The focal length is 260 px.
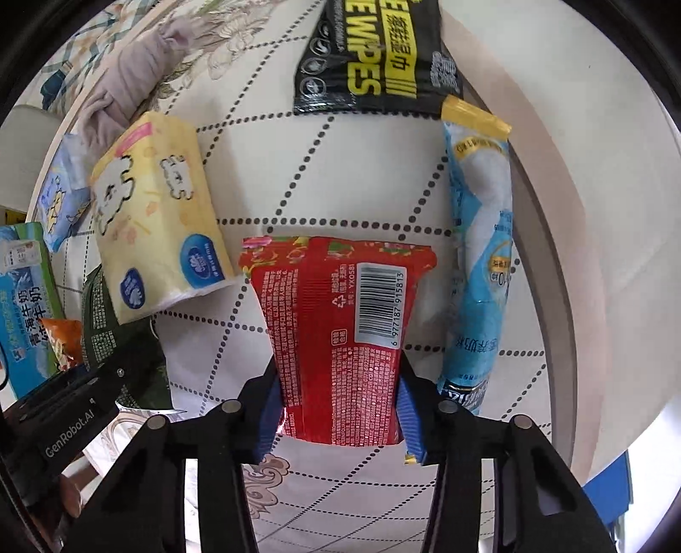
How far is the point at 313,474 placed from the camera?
0.137m

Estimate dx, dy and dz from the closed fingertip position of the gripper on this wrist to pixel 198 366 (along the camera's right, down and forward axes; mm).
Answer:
(-81, 8, 2)

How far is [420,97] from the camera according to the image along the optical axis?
8.5 centimetres

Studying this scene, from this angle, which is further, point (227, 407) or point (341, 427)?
point (341, 427)

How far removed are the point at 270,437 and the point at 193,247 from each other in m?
0.074

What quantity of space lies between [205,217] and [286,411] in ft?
0.290

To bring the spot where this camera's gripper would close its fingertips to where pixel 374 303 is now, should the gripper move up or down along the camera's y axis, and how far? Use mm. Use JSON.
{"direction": "up", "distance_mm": 32}

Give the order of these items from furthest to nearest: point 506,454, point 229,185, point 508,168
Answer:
point 229,185
point 508,168
point 506,454

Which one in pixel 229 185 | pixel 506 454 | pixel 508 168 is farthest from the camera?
pixel 229 185

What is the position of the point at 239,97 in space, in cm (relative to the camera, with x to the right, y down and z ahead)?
(-4.9, -9.4, 9.7)

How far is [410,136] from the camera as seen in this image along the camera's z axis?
9.2 centimetres

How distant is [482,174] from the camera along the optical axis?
80 mm

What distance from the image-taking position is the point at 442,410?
0.069m

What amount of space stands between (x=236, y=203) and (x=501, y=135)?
0.117 m

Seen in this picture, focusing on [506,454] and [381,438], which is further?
[381,438]

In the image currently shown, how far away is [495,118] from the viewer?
0.241 feet

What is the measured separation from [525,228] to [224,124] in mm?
148

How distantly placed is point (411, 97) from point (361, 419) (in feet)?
0.439

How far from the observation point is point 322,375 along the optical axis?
0.297 feet

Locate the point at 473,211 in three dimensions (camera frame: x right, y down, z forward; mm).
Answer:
(49, -28, 84)

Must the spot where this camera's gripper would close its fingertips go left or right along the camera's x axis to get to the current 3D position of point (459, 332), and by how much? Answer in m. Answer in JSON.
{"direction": "right", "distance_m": 0.047}

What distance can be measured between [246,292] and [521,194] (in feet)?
0.436

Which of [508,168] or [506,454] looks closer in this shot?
[506,454]

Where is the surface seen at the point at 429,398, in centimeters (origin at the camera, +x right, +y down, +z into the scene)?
(3.0, 3.6, 7.7)

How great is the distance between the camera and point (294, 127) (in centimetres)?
9.8

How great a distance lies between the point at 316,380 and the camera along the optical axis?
0.091 meters

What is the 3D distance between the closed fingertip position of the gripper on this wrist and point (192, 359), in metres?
0.085
